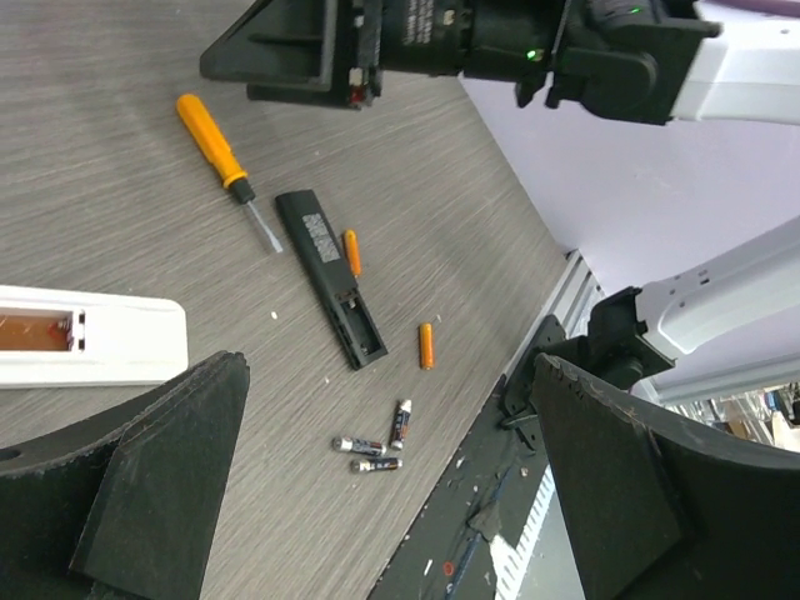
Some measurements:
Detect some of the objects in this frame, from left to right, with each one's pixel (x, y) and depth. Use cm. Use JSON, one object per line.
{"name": "orange screwdriver", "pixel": [193, 111], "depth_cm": 34.8}
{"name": "black battery", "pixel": [343, 444], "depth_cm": 34.6}
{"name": "orange battery", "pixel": [350, 240], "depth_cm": 42.7}
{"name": "black battery", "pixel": [381, 464], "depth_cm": 36.4}
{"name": "black battery", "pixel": [403, 414], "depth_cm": 39.8}
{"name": "orange battery", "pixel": [425, 330], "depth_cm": 45.5}

